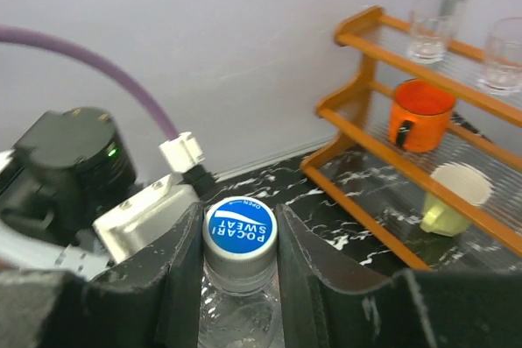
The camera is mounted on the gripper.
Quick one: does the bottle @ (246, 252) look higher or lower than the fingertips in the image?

lower

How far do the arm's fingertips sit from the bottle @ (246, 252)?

~3.2 centimeters

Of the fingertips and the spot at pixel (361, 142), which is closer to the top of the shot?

the spot at pixel (361, 142)

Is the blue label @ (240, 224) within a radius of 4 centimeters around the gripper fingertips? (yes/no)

yes

